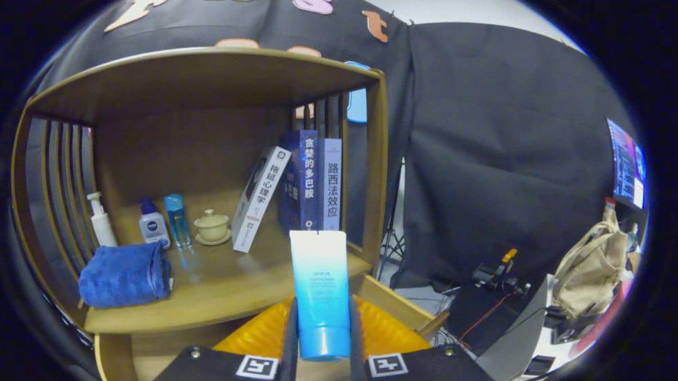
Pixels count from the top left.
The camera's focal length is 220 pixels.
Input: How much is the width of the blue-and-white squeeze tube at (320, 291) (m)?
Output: 0.034
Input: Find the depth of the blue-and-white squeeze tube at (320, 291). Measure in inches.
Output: 5.2
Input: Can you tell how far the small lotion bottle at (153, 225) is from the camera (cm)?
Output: 38.8
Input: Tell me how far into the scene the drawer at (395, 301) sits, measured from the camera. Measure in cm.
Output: 32.8
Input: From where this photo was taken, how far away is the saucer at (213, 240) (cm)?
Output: 44.9
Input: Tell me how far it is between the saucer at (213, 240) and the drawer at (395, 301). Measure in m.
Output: 0.393
